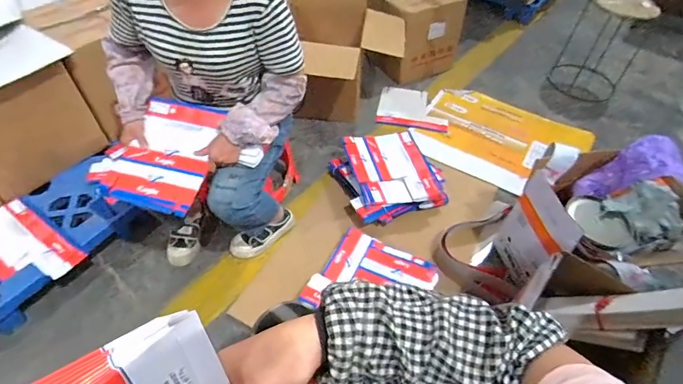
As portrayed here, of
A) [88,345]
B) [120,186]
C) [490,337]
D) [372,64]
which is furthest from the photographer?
[372,64]

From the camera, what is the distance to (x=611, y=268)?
913 mm

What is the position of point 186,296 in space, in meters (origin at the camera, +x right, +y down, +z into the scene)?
(-0.526, 0.355, 1.316)

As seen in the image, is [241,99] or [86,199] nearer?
[241,99]

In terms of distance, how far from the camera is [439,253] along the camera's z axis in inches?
51.40

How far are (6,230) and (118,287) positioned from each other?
382mm

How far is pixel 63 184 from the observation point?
136.8cm

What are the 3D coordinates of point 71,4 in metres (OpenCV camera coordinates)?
(-1.020, -0.707, 1.490)

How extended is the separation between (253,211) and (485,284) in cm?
76.6

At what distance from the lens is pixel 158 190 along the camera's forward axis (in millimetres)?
984

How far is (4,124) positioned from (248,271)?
0.886 metres

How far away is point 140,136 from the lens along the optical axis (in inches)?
41.99

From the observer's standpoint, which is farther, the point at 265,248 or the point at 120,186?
the point at 265,248

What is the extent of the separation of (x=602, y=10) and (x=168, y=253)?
2.475 m

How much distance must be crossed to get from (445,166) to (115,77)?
116.6 centimetres

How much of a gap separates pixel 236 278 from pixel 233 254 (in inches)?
3.34

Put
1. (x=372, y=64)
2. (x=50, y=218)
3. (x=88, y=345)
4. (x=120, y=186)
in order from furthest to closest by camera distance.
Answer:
(x=372, y=64) > (x=50, y=218) > (x=88, y=345) > (x=120, y=186)

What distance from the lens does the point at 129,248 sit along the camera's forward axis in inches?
53.25

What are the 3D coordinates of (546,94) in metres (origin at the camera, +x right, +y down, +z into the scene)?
(1.262, -0.599, 2.339)

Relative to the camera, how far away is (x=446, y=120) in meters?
1.896

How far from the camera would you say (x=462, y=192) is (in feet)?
4.958

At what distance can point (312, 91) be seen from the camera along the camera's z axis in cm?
180.1

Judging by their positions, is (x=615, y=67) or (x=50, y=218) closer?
(x=50, y=218)
